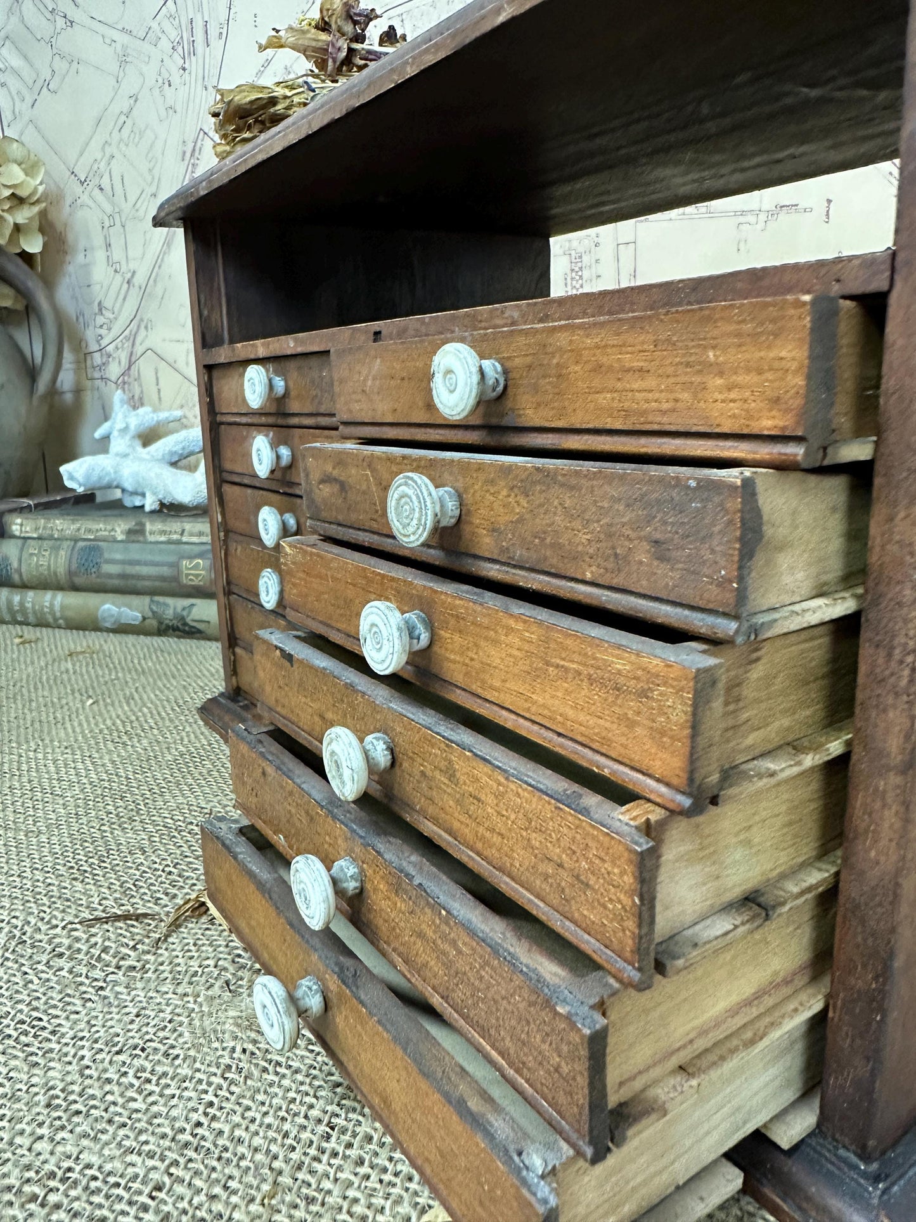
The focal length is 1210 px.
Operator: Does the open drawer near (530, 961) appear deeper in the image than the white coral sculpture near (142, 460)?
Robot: No
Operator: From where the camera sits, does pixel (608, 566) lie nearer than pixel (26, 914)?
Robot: Yes
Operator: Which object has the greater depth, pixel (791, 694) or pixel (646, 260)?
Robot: pixel (646, 260)
